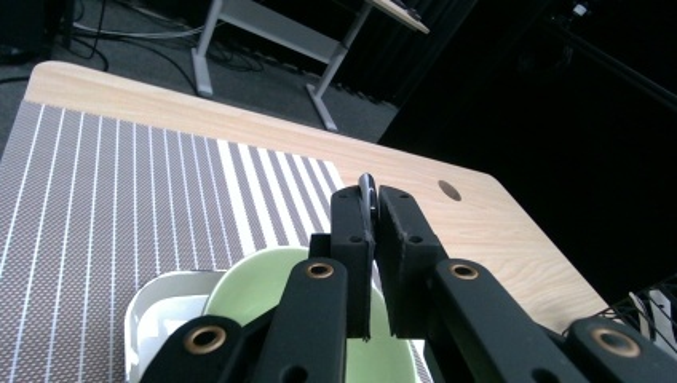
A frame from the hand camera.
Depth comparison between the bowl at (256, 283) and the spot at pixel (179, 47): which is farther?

spot at pixel (179, 47)

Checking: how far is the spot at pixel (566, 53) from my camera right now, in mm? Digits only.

1412

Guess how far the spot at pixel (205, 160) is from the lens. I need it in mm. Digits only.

326

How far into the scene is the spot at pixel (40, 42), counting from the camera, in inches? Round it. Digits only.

47

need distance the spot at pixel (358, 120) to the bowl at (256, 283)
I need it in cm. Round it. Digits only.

220

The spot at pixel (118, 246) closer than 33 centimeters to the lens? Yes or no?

Yes.

